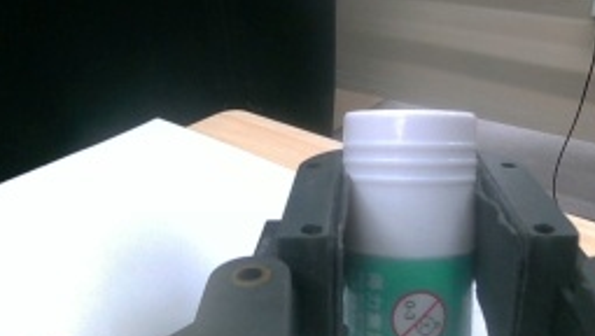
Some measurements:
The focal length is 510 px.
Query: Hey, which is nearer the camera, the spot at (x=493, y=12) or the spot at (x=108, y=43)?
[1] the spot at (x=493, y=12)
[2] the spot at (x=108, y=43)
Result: 2
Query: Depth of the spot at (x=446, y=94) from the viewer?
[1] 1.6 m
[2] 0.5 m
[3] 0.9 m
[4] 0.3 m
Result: 1
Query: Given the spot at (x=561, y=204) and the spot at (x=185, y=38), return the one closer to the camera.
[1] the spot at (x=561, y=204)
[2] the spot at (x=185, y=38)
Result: 2
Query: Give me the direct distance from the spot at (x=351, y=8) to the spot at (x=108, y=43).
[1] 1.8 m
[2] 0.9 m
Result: 2
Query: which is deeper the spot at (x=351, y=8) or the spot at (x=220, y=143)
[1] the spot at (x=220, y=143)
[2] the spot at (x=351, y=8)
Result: 2
